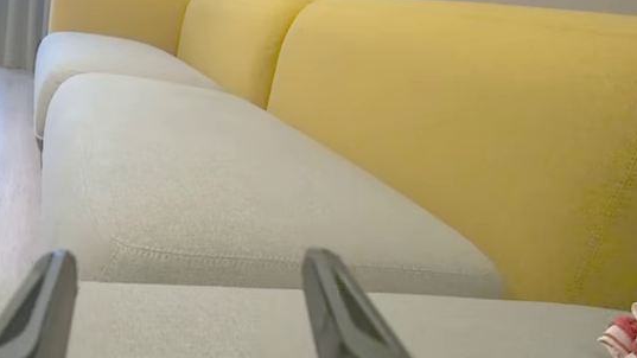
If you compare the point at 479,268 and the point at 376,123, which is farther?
the point at 376,123

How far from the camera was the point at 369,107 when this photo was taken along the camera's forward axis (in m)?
1.244

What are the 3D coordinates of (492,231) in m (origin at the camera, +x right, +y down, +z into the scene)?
(0.243, 0.078, 0.900)

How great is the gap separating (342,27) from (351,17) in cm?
3.1

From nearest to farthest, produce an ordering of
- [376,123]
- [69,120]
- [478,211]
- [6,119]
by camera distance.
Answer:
[478,211] < [69,120] < [376,123] < [6,119]

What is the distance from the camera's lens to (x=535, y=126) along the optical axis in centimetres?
87.7

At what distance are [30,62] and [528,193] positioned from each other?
320.4 centimetres

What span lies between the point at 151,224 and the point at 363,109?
0.729 m

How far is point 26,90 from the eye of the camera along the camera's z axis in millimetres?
2669

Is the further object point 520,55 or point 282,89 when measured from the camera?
point 282,89

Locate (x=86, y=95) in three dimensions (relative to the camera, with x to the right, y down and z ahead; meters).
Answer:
(-0.486, -0.181, 1.174)

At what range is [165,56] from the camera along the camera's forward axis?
2.157m

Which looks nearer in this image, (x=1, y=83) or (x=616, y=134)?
(x=616, y=134)

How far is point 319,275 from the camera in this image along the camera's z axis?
0.101 metres

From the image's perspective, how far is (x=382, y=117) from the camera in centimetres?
119.8

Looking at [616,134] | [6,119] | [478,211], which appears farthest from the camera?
[6,119]

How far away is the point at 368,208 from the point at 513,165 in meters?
0.219

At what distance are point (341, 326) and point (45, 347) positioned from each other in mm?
44

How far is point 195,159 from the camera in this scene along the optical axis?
81.4 cm

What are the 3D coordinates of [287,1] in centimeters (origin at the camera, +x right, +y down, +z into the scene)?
(-9.6, -52.2, 177.7)

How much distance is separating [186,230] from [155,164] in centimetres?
18.4

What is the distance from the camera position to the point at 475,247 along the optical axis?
2.820ft

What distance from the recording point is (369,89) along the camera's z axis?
1.257m
